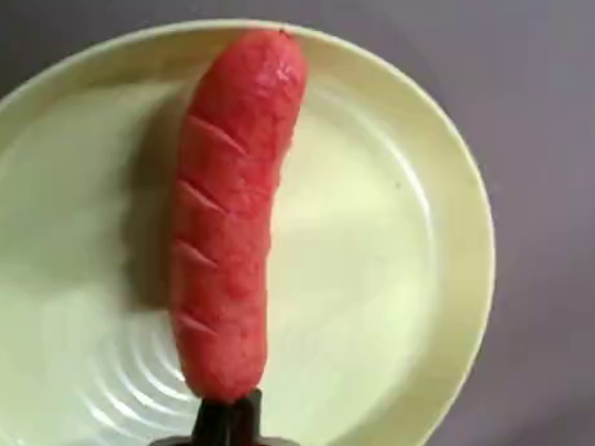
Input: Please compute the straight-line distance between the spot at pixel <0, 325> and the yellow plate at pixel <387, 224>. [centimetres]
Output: It comes to 12.5 cm.
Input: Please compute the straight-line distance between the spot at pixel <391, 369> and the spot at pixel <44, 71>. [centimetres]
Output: It comes to 15.8 cm.
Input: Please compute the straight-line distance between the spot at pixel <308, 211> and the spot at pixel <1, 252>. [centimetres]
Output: It comes to 9.0 cm.
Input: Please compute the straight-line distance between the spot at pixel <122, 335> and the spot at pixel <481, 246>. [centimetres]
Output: It comes to 12.7 cm.
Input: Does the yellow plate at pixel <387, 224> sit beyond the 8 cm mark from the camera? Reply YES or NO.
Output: YES
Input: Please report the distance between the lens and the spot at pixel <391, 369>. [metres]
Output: Looks like 0.198 m.
